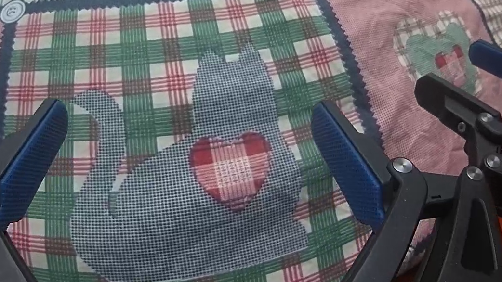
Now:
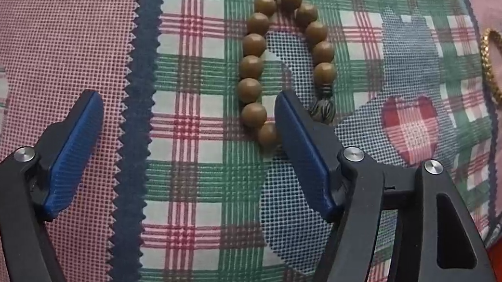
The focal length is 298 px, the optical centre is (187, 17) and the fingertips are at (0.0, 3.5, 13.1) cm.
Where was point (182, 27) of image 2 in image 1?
[20, 95]
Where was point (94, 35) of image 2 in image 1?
out of view
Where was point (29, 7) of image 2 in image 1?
out of view
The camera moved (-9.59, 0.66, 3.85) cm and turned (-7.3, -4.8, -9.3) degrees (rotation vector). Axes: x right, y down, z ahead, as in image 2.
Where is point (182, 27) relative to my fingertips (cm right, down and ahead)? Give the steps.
In image 1: (20, 95)
Lens distortion: too large to triangulate
Depth ≈ 14.0 cm
Right of the camera = (x - centre x) × depth / focal length = (182 - 187) × 14.0 / 298 = -0.2 cm
Down from the camera = (y - centre y) × depth / focal length = (27 - 17) × 14.0 / 298 = 0.5 cm
Offset = (right, down, depth) - fingertips = (-0.2, 0.5, 14.0) - (0.0, 3.5, 13.1) = (-0.2, -3.0, 0.9) cm
Is that point where the fingertips would close? no
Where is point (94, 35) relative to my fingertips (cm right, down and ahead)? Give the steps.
In image 1: out of view, so can't triangulate
Depth ≈ 13.6 cm
Right of the camera ≈ -4.4 cm
Down from the camera ≈ 0.9 cm
Offset = (right, down, depth) - fingertips = (-4.4, 0.9, 13.6) - (0.0, 3.5, 13.1) = (-4.4, -2.6, 0.5) cm
Is that point where the fingertips would close? no
